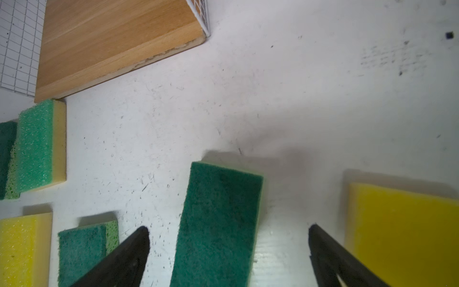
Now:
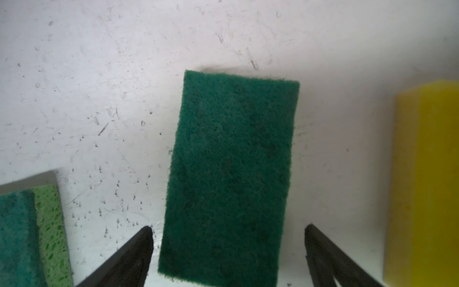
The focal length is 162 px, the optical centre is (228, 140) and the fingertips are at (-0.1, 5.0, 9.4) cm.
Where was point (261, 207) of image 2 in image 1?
[233, 262]
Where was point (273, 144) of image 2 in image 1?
[243, 219]
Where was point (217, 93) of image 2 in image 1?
[210, 178]
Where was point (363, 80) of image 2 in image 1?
[320, 168]
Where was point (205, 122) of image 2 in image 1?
[202, 197]
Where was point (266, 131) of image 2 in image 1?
[239, 209]
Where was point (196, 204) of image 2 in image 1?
[193, 252]
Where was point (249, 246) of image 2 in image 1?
out of view
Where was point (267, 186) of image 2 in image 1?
[237, 248]
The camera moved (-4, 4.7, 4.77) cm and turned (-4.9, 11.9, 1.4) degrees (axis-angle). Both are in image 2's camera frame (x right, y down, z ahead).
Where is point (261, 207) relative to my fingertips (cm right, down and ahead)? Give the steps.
In image 1: (233, 262)
Lens distortion: small
Without the rotation = (233, 262) rotated by (4.9, -11.9, -1.4) degrees = (202, 243)
Disparity in x = 202 − 261 = -59 px
Pixels from centre = 202 − 228 = -26 px
Depth = (focal length × move right − pixels from centre × move ahead) ÷ disparity = (162 × (-4) − (-26) × 4.77) ÷ (-59) = (-648 − (-124.02)) ÷ (-59) = -523.98 ÷ (-59) = 8.9 cm
Right of the camera ≈ 1.8 cm
Down from the camera ≈ 3.4 cm
Offset = (right, down, depth) − fingertips = (1.8, 3.4, 8.9) − (-0.1, 5.0, 9.4) = (1.9, -1.6, -0.5) cm
Between the fingers? maybe
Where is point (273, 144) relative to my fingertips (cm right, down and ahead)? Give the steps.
In image 1: (243, 219)
Lens distortion: small
Without the rotation = (243, 219) rotated by (4.9, -11.9, -1.4) degrees = (211, 203)
Disparity in x = 211 − 273 = -62 px
Pixels from centre = 211 − 228 = -17 px
Depth = (focal length × move right − pixels from centre × move ahead) ÷ disparity = (162 × (-4) − (-17) × 4.77) ÷ (-62) = (-648 − (-81.09)) ÷ (-62) = -566.91 ÷ (-62) = 9.1 cm
Right of the camera = (x − centre x) × depth ÷ focal length = (273 − 228) × 9.1 ÷ 162 = 2.5 cm
Down from the camera = (y − centre y) × depth ÷ focal length = (144 − 140) × 9.1 ÷ 162 = 0.2 cm
Offset = (right, down, depth) − fingertips = (2.5, 0.2, 9.1) − (-0.1, 5.0, 9.4) = (2.6, -4.8, -0.3) cm
Between the fingers? no
